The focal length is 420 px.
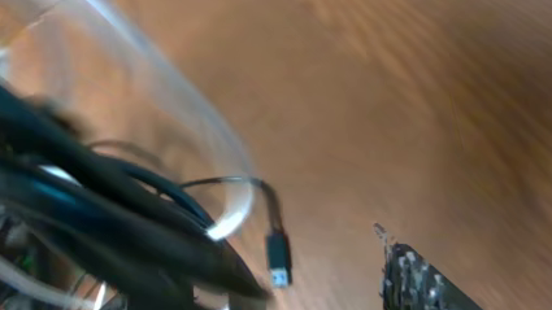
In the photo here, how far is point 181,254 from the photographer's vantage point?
0.306 feet

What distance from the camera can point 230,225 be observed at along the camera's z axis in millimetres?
373

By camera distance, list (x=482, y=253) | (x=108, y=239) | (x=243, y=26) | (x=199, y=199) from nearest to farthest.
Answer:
1. (x=108, y=239)
2. (x=482, y=253)
3. (x=199, y=199)
4. (x=243, y=26)

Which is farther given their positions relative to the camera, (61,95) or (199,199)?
(61,95)

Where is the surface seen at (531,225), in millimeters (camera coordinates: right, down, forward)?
(165, 45, 271)

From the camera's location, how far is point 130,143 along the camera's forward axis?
19.23 inches

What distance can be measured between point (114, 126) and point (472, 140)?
403 mm

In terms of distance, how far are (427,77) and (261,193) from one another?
0.176m

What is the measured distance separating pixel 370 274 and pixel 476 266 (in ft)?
0.226

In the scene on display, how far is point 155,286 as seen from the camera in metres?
0.083

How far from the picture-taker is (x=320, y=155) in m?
0.368

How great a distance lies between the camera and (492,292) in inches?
10.35

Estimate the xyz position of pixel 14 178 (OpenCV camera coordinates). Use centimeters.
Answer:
(-5.0, 0.4, 8.1)

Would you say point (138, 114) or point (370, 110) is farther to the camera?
point (138, 114)

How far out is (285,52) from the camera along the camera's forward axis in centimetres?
45.1

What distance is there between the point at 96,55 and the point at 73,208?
61.2cm

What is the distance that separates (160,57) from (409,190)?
0.375 m

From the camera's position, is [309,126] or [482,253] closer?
[482,253]

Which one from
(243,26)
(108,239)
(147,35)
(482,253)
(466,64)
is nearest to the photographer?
(108,239)

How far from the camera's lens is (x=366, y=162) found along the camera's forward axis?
0.344m

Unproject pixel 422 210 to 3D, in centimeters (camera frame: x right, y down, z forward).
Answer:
(10.6, 4.0, 30.6)

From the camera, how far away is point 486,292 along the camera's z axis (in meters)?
0.265

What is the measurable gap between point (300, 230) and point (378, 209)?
6.4 cm
